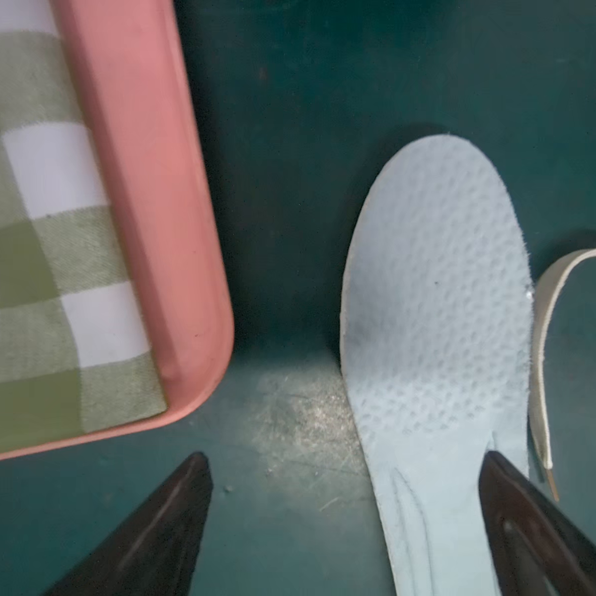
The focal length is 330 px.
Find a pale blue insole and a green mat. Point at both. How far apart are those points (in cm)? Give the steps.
Pale blue insole: pixel (432, 309), depth: about 13.4 cm
Green mat: pixel (385, 77), depth: about 12.6 cm
Difference across the image: about 8.5 cm
Depth difference = 13.4 - 12.6 = 0.8 cm
Distance = sqrt(difference across the image^2 + depth difference^2) = sqrt(8.5^2 + 0.8^2) = 8.5 cm
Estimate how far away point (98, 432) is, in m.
0.11
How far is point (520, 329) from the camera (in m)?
0.14
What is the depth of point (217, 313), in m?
0.12
